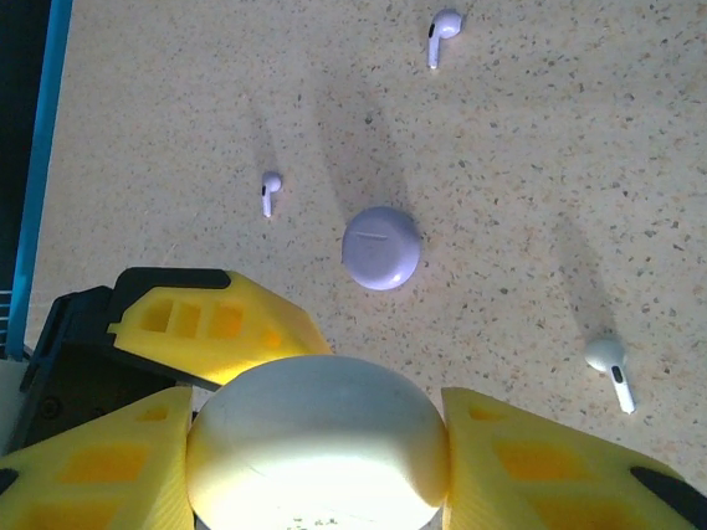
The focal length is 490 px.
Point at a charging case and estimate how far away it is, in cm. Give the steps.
Position in the image: (382, 247)
Opposite edges: (382, 206), (382, 289)
Span in pixels = 289 - 206 = 83 px
True span: about 4.8 cm
Depth = focal length * true span / span in pixels = 490 * 4.8 / 83 = 28.3 cm
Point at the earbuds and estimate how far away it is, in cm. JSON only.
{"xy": [445, 34], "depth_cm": 28.0}
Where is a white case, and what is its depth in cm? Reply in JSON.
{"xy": [317, 463], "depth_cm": 7.4}
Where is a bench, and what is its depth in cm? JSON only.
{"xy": [536, 159], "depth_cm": 25.1}
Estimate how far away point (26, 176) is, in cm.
66.1
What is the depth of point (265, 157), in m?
0.370
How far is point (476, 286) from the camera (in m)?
0.265
